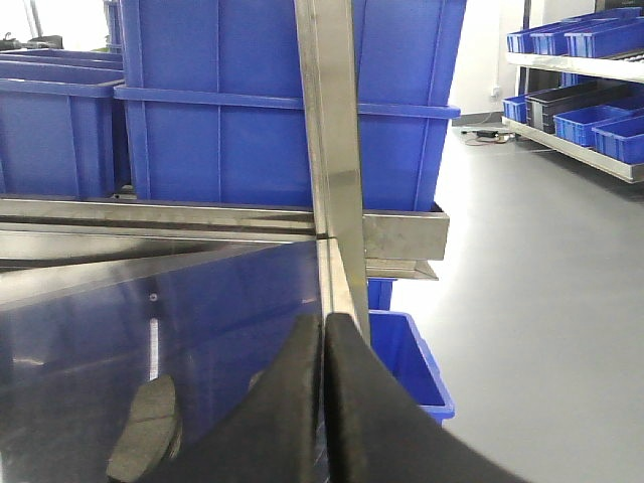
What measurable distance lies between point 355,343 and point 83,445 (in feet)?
1.015

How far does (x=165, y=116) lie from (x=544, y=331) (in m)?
1.610

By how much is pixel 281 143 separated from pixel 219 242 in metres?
0.163

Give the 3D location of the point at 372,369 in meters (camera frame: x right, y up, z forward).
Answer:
(0.009, -0.027, 0.093)

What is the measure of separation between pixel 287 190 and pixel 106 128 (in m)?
0.265

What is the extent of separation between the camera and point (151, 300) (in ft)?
1.711

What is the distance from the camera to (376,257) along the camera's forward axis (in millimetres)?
721

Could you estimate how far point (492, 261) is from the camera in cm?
237.3

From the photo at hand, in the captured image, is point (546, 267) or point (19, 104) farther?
point (546, 267)

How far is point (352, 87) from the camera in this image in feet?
1.904

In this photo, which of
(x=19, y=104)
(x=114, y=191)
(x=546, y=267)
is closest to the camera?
(x=19, y=104)

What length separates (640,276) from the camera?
7.007 ft

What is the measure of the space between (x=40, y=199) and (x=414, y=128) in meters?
0.513

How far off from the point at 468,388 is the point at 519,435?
0.211 metres

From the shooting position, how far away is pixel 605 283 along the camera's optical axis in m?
2.103

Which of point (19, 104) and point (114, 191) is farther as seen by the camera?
point (114, 191)

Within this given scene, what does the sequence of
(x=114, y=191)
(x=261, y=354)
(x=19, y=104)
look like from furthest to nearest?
(x=114, y=191) → (x=19, y=104) → (x=261, y=354)

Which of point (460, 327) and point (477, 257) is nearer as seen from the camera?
point (460, 327)

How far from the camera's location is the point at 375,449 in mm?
66

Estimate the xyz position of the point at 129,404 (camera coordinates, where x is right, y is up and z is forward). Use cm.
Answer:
(-14.2, -13.1, 37.1)

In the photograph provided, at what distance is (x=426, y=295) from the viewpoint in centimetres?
210.7

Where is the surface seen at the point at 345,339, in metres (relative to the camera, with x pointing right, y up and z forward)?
(0.005, -0.024, 0.107)

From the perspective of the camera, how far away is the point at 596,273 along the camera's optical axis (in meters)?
2.194
